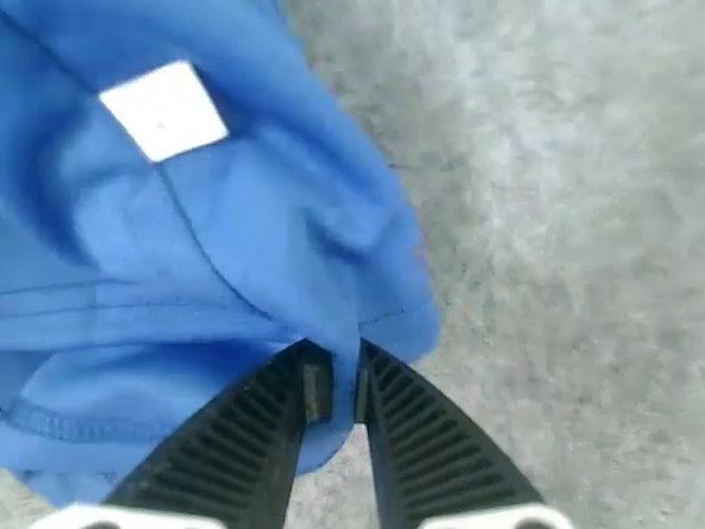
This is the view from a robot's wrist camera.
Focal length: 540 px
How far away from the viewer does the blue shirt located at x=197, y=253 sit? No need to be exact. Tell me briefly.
About 14 cm from the camera.

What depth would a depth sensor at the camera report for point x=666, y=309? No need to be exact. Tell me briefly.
That's 18 cm.

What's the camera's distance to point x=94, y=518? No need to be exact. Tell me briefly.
The depth is 7 cm.

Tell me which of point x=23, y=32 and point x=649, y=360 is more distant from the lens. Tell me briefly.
Point x=649, y=360.

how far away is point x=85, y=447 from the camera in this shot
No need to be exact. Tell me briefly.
Maybe 14 cm.

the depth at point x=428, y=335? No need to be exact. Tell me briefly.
It's 16 cm away.

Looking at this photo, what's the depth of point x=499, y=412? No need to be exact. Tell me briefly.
Depth: 19 cm.

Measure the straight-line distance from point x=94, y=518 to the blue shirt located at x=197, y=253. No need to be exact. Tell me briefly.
Looks like 7 cm.

